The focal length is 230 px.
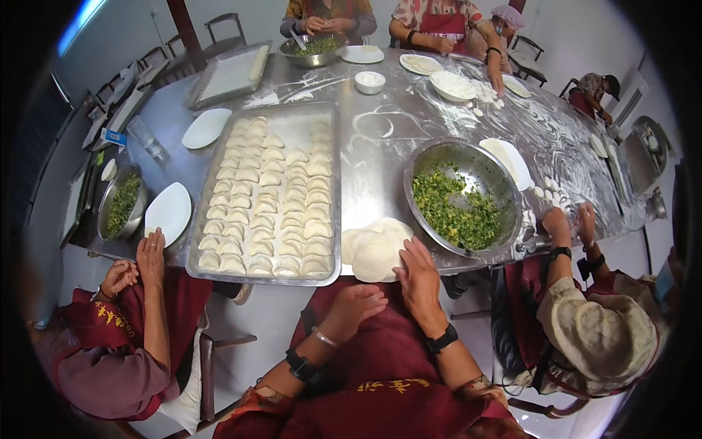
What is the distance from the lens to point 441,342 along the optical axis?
317 millimetres

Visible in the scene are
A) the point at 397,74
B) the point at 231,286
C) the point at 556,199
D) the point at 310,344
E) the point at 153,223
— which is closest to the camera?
the point at 310,344

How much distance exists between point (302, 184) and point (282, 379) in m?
0.39

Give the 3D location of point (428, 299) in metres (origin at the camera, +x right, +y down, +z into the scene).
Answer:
(0.136, 0.142, 0.344)

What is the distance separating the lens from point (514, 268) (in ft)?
1.66

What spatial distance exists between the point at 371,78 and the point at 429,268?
0.62m

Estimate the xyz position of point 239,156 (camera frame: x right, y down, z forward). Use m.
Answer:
(-0.288, -0.158, 0.534)

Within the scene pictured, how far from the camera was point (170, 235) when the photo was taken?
0.45 metres

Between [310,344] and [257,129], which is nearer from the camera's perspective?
[310,344]

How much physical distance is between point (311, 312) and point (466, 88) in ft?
2.80

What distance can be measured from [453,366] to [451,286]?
741 millimetres

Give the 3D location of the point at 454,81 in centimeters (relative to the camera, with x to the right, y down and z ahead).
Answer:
(38.0, -47.8, 63.3)

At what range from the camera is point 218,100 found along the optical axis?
67.4 centimetres

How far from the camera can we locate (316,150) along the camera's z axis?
1.739 feet

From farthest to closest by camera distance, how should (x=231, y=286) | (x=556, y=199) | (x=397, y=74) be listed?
(x=231, y=286) > (x=397, y=74) > (x=556, y=199)

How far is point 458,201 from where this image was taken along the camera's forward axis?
1.616 feet

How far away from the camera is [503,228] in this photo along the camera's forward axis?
1.369 feet

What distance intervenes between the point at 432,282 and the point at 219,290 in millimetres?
1000

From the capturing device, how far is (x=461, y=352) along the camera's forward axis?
0.30 metres

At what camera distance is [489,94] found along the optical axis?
69.9cm

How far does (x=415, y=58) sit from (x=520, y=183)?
0.66m

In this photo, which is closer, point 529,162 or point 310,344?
point 310,344

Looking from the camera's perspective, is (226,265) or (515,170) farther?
(515,170)
